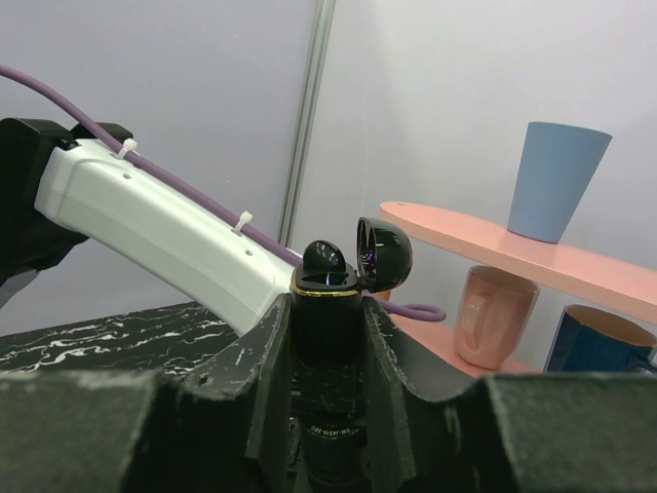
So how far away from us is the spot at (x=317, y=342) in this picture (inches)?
5.2

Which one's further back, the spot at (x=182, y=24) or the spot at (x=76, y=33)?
spot at (x=182, y=24)

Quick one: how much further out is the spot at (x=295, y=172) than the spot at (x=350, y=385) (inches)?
35.5

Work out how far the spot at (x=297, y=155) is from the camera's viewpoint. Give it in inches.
40.6

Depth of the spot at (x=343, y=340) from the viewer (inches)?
5.2

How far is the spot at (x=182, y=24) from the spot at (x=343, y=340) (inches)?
32.4

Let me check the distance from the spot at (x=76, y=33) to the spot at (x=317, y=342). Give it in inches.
29.9

